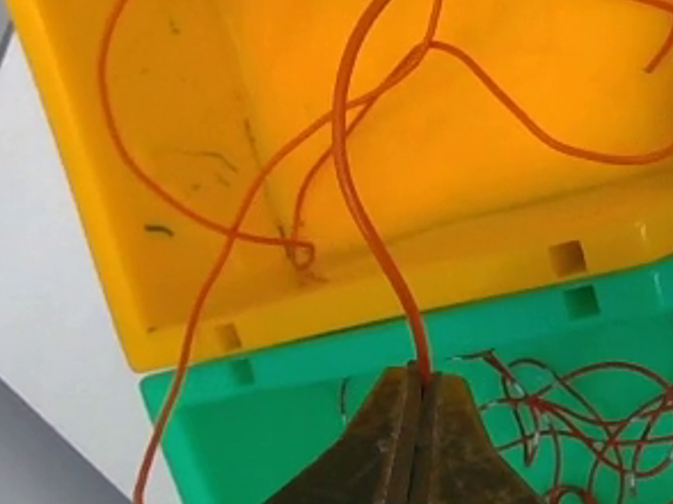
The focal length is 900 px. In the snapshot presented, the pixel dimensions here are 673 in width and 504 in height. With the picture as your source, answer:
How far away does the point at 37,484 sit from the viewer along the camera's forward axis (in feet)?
1.260

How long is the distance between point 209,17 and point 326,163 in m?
0.057

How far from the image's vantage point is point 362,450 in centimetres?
10.5

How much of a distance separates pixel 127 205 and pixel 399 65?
0.287ft

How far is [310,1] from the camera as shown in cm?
27.6

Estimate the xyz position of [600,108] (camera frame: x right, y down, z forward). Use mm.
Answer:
(72, -39, 240)

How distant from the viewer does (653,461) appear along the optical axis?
0.250 metres

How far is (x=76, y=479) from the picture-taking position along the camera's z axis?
15.38 inches

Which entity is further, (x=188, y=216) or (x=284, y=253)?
(x=284, y=253)

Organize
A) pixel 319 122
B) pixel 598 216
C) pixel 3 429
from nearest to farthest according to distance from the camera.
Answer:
pixel 598 216, pixel 319 122, pixel 3 429

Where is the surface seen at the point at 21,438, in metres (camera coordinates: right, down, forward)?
(-0.132, 0.079, 0.397)

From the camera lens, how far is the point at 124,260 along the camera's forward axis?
236 mm

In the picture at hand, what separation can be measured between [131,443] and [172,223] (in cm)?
14.2

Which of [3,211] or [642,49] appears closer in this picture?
[642,49]

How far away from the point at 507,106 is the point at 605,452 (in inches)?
4.10

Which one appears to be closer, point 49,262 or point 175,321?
point 175,321

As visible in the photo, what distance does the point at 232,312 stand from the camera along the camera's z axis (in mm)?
226

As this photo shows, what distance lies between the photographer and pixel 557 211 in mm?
217

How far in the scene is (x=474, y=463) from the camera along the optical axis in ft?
0.321

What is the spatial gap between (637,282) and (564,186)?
81 mm

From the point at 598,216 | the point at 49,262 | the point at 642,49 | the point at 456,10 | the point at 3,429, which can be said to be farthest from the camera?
the point at 3,429

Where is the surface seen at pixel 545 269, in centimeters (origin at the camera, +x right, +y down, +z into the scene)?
(4.3, 0.3, 18.0)
